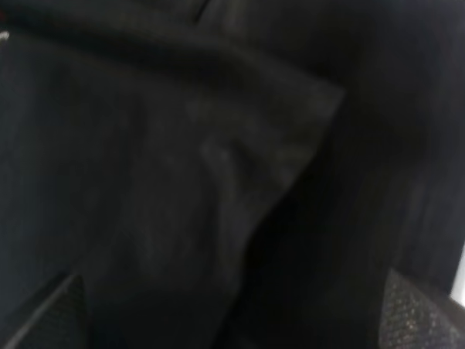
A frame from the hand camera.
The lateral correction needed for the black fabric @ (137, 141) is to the left.
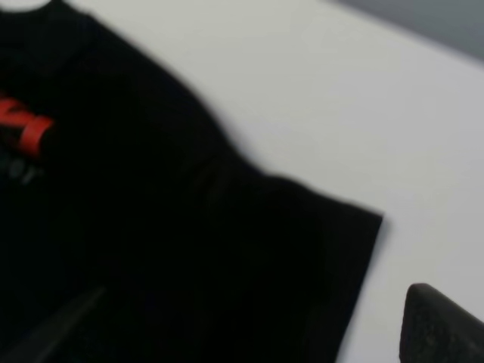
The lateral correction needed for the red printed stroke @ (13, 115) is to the left.
